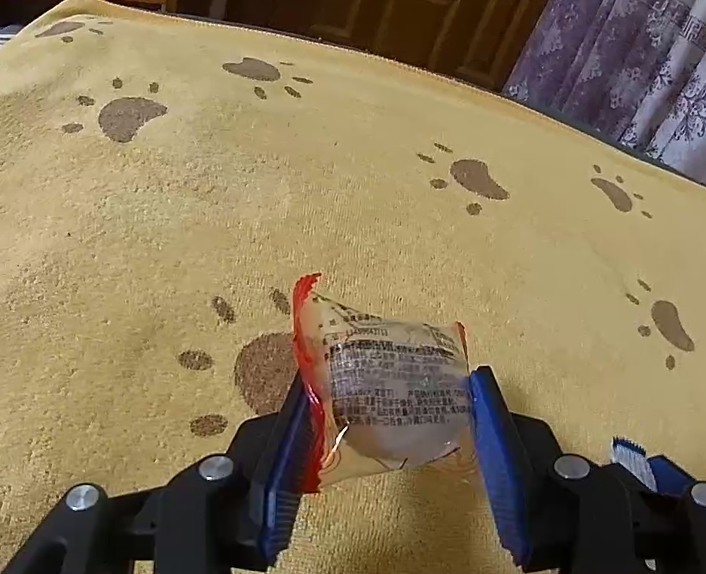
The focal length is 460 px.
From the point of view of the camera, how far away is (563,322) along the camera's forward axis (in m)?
0.233

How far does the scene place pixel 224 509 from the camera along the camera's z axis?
0.074 m

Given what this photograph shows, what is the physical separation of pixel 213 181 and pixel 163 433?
129mm

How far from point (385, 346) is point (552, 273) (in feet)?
0.581

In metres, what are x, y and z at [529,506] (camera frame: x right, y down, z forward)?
(0.030, 0.039, 0.070)

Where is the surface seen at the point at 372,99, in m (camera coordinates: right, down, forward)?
(0.013, -0.139, 0.326)

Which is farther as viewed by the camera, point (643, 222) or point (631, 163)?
point (631, 163)

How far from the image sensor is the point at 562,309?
0.239 meters

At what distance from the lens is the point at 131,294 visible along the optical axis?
0.172m

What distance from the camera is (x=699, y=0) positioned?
0.545m

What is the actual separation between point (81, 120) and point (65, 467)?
7.40 inches

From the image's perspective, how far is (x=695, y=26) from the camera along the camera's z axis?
0.573 meters

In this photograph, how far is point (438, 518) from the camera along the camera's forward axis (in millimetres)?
152

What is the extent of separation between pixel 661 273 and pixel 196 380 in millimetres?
317

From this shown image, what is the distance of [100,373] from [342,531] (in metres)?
0.101

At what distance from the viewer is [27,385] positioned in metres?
0.133

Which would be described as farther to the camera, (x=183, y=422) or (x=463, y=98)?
(x=463, y=98)

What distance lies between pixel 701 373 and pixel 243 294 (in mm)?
278

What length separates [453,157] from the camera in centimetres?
30.6

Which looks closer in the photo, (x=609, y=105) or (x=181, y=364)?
(x=181, y=364)

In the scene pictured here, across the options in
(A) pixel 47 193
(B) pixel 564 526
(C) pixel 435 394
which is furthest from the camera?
(A) pixel 47 193

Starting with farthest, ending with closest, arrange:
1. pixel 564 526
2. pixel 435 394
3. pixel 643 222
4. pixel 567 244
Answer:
1. pixel 643 222
2. pixel 567 244
3. pixel 435 394
4. pixel 564 526

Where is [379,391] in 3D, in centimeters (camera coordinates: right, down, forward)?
(0.6, 2.5, 11.1)
